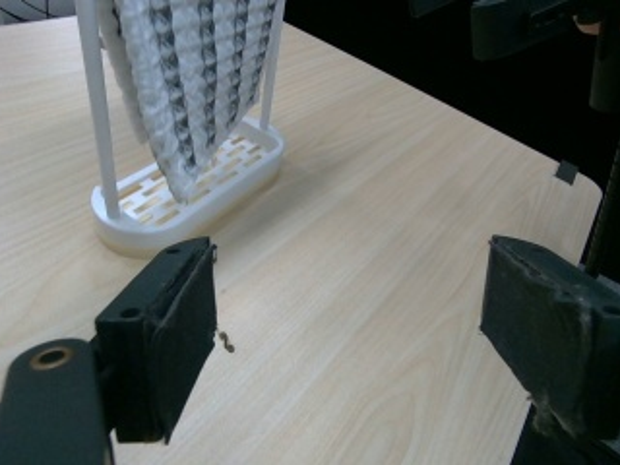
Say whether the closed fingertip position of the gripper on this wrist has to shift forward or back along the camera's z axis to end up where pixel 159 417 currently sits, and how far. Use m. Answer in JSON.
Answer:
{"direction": "back", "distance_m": 0.045}

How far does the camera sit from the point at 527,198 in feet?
1.373

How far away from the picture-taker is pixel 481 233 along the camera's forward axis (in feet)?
1.190

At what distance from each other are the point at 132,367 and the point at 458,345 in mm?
250

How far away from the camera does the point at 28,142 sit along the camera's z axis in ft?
1.068

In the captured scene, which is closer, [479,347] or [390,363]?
[390,363]

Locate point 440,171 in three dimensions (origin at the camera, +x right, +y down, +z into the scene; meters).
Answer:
(0.131, -0.061, 0.420)

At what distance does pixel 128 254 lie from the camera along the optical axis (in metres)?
0.268

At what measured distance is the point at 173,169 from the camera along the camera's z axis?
0.686 ft

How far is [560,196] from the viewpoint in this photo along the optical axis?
43.4 centimetres

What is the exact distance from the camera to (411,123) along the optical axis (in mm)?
479

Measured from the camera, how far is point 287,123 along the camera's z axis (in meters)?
0.424

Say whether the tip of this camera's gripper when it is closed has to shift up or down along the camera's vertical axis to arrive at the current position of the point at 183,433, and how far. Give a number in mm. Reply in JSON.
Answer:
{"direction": "down", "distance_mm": 89}

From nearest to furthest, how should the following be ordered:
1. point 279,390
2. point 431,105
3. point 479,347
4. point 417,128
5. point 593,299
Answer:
point 593,299
point 279,390
point 479,347
point 417,128
point 431,105

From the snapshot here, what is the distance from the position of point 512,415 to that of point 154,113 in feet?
0.846

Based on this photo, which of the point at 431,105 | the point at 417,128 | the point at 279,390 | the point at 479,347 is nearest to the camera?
the point at 279,390

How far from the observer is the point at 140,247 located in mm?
263

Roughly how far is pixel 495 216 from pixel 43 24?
1.705 feet

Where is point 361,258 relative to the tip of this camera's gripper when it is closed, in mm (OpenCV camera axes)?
(26, 12, 198)

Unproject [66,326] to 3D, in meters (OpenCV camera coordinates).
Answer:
(-0.132, 0.051, 0.230)

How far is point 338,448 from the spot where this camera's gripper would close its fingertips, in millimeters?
143

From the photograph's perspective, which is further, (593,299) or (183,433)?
(183,433)

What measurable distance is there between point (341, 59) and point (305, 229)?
1.124 ft

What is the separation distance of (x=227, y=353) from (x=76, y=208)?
5.95 inches

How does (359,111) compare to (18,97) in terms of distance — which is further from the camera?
(359,111)

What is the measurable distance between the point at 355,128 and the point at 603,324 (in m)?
0.400

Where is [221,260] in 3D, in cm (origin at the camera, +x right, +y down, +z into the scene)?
(-5.9, 1.9, 28.4)
